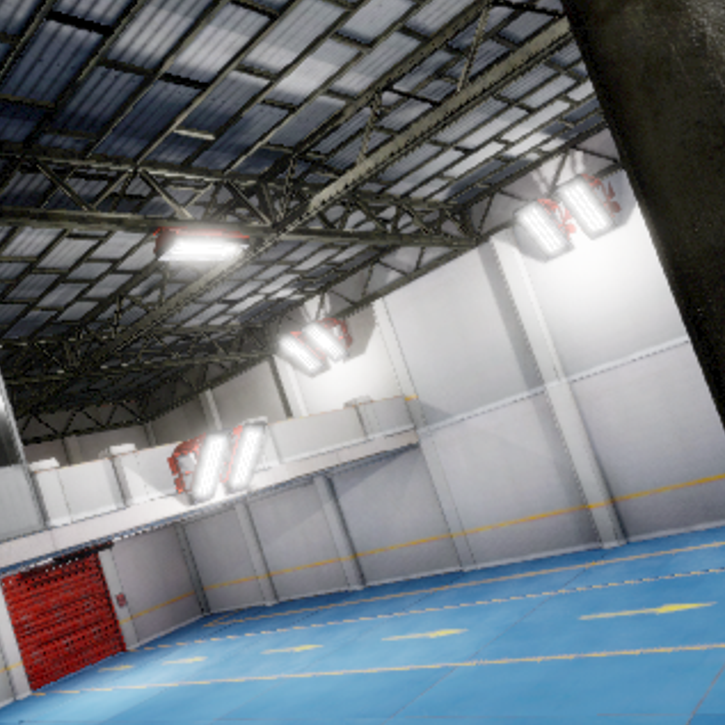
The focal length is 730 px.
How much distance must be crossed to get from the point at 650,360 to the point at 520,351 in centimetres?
295

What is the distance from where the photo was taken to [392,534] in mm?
22058

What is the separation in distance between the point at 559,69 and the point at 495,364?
7.48 metres

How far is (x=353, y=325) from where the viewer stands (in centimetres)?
2233

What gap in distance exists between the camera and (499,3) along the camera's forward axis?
11020mm

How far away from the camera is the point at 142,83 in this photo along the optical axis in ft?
31.7

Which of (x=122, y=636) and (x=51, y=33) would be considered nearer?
(x=51, y=33)

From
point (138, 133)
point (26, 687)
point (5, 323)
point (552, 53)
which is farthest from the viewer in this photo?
point (26, 687)

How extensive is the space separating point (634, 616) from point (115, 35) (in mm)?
11120

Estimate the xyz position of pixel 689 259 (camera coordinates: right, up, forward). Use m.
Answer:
(0.95, 0.29, 2.46)

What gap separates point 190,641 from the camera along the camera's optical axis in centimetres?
2204

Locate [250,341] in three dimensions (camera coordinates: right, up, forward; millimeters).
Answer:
(-3927, 592, 24572)

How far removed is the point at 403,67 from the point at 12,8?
19.7ft

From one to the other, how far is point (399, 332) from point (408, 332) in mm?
294

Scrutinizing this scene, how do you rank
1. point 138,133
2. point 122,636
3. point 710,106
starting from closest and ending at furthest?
1. point 710,106
2. point 138,133
3. point 122,636

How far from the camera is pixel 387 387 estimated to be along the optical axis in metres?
21.8

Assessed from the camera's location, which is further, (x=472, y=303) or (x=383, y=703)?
(x=472, y=303)

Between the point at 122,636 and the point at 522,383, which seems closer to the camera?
the point at 522,383

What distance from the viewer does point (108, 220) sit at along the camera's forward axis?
34.5 feet

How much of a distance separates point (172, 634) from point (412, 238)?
16547 mm

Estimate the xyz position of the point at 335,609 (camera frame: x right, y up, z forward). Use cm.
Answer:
(-87, -711, 2035)

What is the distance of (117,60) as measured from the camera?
9.08 meters

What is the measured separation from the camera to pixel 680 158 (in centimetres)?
247
